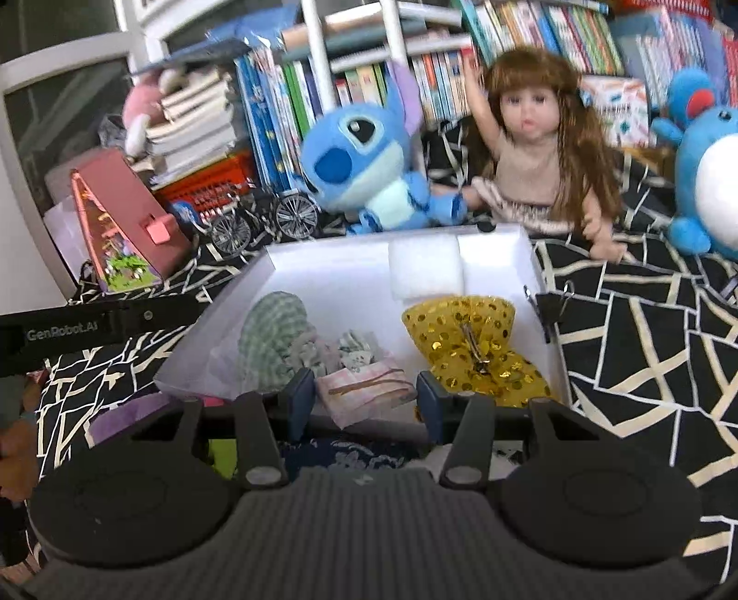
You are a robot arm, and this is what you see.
At what distance from the camera does the point at column 549, row 366 appear? 20.3 cm
Which of the point at column 516, row 93 or the point at column 90, row 248 is the shorter distance from the camera? the point at column 516, row 93
Given the point at column 407, row 447 and the point at column 212, row 219, return the one closer to the camera. the point at column 407, row 447
As seen in the photo, which lies farther from the camera: the point at column 119, row 261 or the point at column 440, row 107? the point at column 119, row 261
What distance separates the point at column 516, row 93 from the point at column 440, row 107? 16.0 cm
Distance between the point at column 212, row 219 and the point at column 119, row 261 please 19.0 cm
What is the distance between the point at column 407, row 447 and the point at column 90, row 248, measured point to point? 61.4 cm
